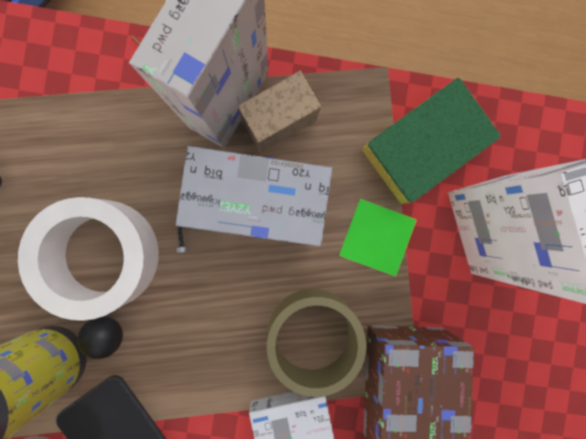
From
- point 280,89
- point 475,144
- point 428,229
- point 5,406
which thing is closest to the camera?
point 5,406

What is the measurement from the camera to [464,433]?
1.166ft

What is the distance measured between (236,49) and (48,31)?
0.256 m

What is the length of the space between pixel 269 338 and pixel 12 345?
21.8 cm

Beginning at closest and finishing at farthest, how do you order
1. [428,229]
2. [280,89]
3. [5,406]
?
[5,406] → [280,89] → [428,229]

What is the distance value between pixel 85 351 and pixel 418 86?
1.376 ft

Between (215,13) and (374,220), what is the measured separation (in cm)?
25.3

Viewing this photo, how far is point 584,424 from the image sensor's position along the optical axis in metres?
0.432

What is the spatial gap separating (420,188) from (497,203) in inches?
2.89

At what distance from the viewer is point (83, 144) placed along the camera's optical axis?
412mm

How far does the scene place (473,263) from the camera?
415 mm

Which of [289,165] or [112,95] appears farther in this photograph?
[112,95]

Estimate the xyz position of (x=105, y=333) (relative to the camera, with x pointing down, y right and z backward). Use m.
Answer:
(0.106, -0.174, -0.377)

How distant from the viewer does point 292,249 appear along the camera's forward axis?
0.419 metres

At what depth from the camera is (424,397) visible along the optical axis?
13.94 inches

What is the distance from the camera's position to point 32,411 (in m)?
0.322

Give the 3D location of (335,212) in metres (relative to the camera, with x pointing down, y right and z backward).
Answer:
(-0.007, 0.044, -0.422)

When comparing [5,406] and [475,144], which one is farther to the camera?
[475,144]

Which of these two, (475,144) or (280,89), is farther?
(475,144)

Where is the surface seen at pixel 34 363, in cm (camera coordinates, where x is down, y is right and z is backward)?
(11.9, -21.3, -33.5)

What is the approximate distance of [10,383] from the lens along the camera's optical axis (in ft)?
0.989

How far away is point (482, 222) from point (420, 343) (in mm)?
124

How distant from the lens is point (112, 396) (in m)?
0.403
